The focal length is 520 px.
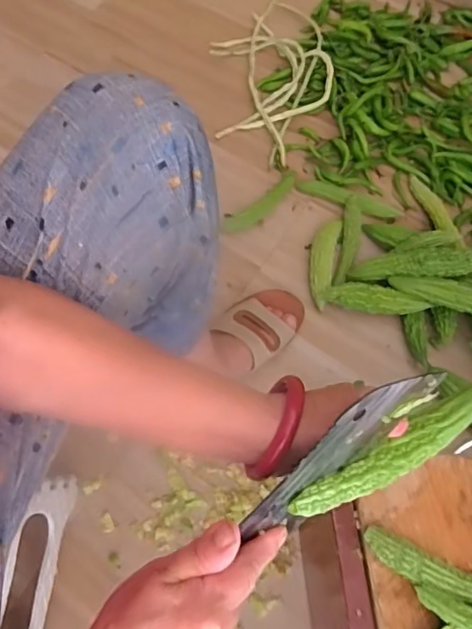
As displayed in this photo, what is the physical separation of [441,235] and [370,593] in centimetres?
49.9

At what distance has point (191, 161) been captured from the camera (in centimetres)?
38.7

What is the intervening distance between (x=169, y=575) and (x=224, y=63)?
2.912 ft

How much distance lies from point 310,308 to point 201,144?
0.431m

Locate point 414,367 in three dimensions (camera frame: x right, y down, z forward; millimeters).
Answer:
(244, 70, 740)

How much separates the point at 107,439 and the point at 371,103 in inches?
27.38

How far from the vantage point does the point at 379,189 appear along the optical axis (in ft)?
2.866

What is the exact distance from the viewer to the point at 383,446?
0.378 m

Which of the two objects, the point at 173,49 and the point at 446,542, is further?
the point at 173,49

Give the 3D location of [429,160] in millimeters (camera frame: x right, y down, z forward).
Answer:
(314, -256, 854)

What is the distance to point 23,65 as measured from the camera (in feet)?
3.110

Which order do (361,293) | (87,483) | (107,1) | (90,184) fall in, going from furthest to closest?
1. (107,1)
2. (361,293)
3. (87,483)
4. (90,184)

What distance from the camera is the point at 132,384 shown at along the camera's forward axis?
0.332 metres

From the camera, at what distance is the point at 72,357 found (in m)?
0.323

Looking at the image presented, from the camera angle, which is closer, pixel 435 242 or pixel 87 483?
pixel 87 483

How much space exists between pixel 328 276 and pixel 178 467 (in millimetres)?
349

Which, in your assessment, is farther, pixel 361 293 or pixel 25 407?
pixel 361 293

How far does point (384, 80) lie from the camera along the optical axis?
0.933 m

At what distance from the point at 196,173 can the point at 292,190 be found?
1.658 ft

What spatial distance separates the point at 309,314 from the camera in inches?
30.77

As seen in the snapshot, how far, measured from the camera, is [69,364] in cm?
32.4

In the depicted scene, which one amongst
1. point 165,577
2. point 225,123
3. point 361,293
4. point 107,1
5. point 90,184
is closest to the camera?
point 165,577

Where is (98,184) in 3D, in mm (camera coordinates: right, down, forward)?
(-95, -90, 347)
